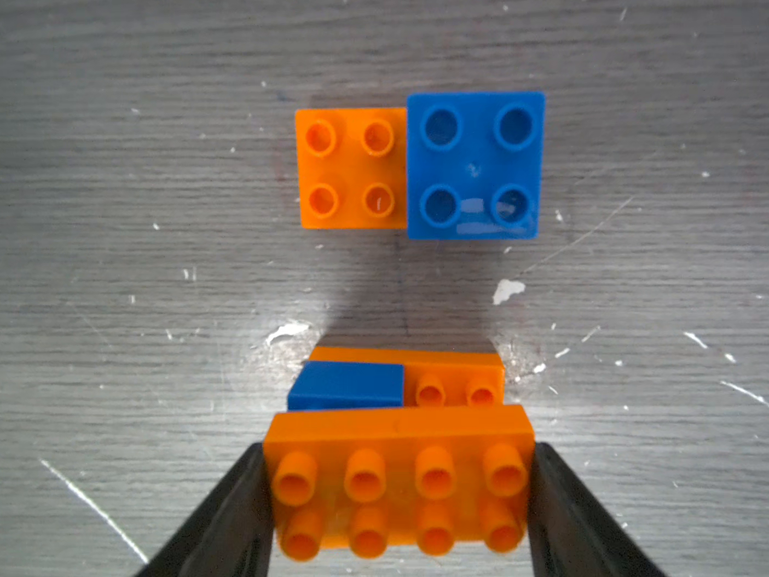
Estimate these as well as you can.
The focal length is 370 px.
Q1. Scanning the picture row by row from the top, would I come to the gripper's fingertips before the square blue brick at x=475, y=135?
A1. No.

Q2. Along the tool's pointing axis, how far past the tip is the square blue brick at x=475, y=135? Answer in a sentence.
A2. Ignoring sideways offset, the square blue brick at x=475, y=135 is ahead of the fingertips along the approach axis by 2.2 centimetres.

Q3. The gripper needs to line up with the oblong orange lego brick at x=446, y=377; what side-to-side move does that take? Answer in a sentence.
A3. In the left-right direction, the oblong orange lego brick at x=446, y=377 is displaced from the claw by 1.0 centimetres to the right.

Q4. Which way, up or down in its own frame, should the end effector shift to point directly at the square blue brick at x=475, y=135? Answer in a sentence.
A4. In the gripper's frame, pointing straight at the square blue brick at x=475, y=135 requires the gripper to move up.

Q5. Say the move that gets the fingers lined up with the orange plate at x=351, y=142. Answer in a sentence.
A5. The planar move that aligns the end effector with the orange plate at x=351, y=142 is 1.7 centimetres to the left and 6.7 centimetres up.

